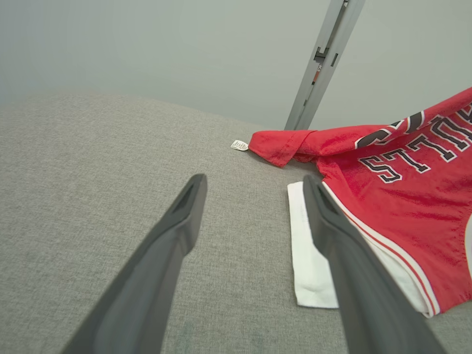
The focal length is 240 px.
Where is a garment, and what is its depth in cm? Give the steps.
Location: (442, 181)
Endpoints: (411, 115), (465, 300)
Size in pixels = √((465 − 411)² + (300 − 115)²) = 193 px
Actual size ≈ 20.4 cm
Distance = focal length × actual size ÷ size in pixels = 240 × 20.4 ÷ 193 = 25.4 cm
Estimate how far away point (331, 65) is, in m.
0.671
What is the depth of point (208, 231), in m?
0.219
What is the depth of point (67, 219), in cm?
19.5
